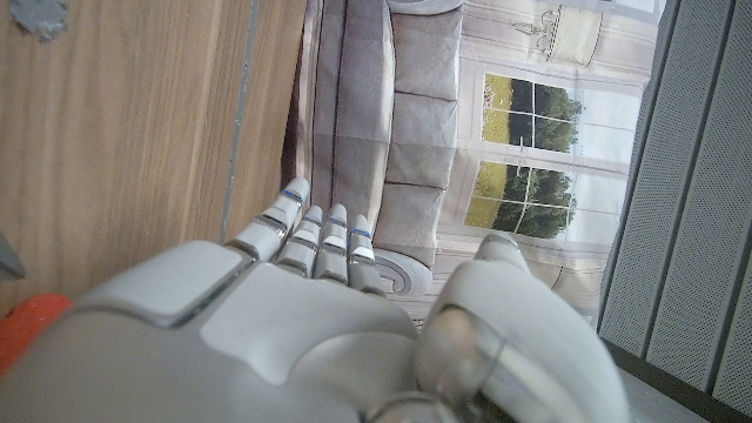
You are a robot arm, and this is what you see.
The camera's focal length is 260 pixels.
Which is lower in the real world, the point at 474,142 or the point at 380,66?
The point at 380,66

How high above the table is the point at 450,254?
0.441 m

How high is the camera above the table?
0.133 m

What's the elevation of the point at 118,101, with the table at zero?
0.000 m

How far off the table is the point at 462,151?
0.393 m

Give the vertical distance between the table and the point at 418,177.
0.313 m

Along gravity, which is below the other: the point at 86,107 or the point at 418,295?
The point at 86,107

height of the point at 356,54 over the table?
0.121 m

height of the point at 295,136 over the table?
0.023 m

